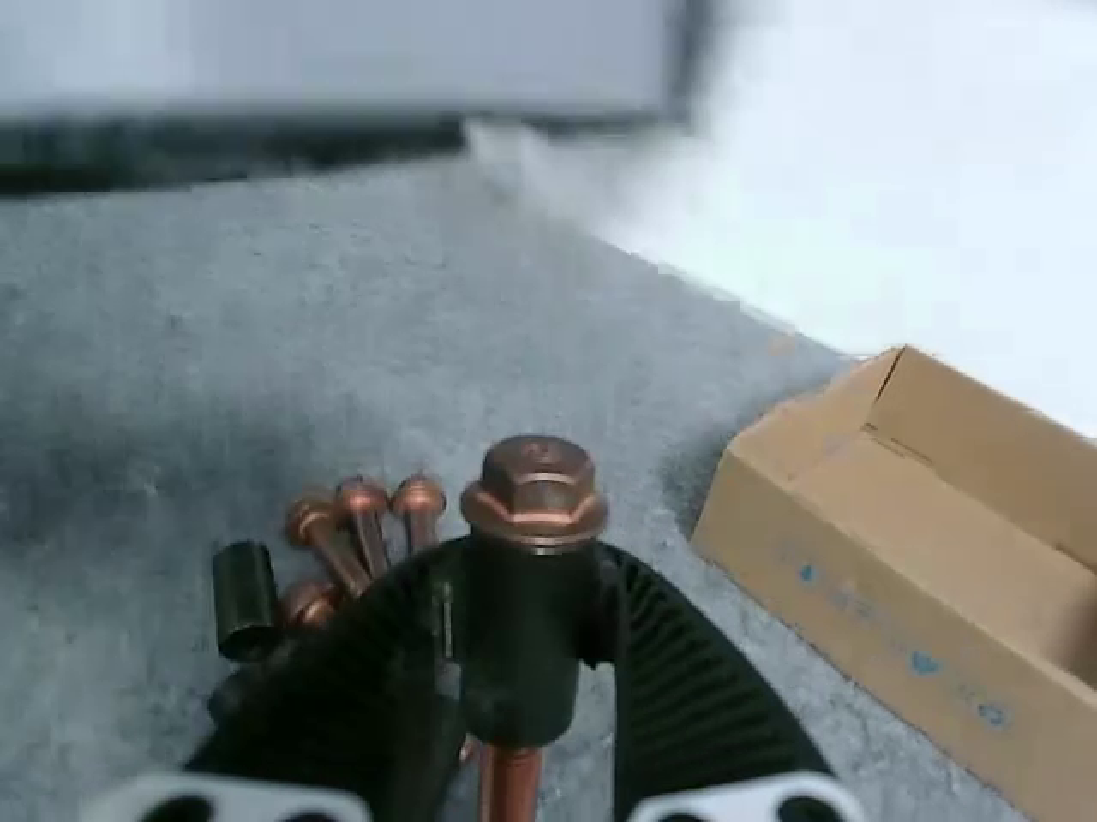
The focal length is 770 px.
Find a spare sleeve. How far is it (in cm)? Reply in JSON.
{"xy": [245, 600], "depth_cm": 23.1}
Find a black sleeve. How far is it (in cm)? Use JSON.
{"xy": [518, 658], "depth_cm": 10.6}
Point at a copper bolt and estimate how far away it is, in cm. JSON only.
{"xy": [540, 488], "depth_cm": 9.8}
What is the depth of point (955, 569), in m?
0.326
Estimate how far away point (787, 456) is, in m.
0.330
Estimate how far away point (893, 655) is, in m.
0.252
